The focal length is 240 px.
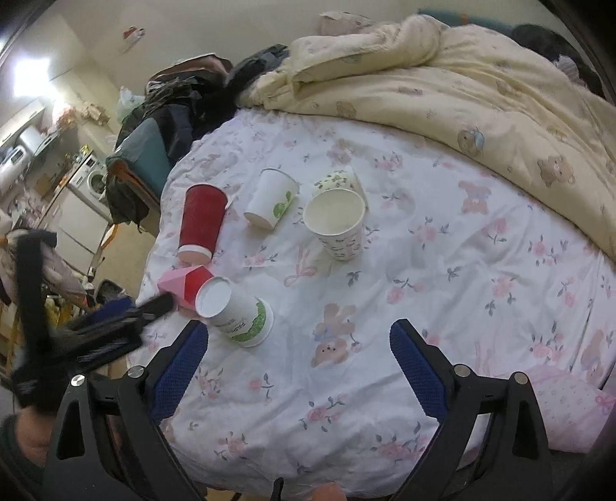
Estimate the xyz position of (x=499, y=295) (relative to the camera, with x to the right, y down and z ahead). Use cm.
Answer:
(22.2, 4.3, 18.8)

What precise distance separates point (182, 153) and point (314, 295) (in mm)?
683

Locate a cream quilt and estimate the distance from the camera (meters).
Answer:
[462,89], 0.308 meters

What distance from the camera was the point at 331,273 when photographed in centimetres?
30.2

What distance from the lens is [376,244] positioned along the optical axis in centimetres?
29.8

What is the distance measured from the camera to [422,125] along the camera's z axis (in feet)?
1.065

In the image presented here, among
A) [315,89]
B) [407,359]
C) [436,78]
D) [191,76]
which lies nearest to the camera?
[407,359]

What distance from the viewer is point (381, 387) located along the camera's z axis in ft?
0.645

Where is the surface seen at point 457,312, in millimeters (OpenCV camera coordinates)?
(169, 60, 207)

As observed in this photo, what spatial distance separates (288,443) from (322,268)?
0.219 m

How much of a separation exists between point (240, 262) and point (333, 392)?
0.238 meters

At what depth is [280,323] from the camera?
0.953 ft

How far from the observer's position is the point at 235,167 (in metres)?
0.533

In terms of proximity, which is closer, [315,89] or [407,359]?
[407,359]

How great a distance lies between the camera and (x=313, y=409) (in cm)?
20.4

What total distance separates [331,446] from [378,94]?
0.565 m

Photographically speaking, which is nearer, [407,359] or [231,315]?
[407,359]

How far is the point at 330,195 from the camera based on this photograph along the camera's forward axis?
277 mm
